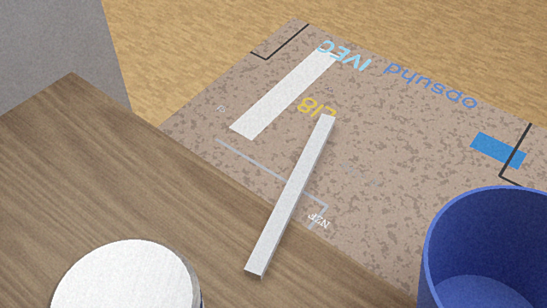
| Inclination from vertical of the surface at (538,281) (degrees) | 10 degrees |
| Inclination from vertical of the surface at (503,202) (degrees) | 8 degrees |
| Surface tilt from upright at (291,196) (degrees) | 90 degrees |
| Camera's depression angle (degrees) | 50 degrees |
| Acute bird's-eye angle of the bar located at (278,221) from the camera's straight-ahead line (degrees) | 22 degrees |
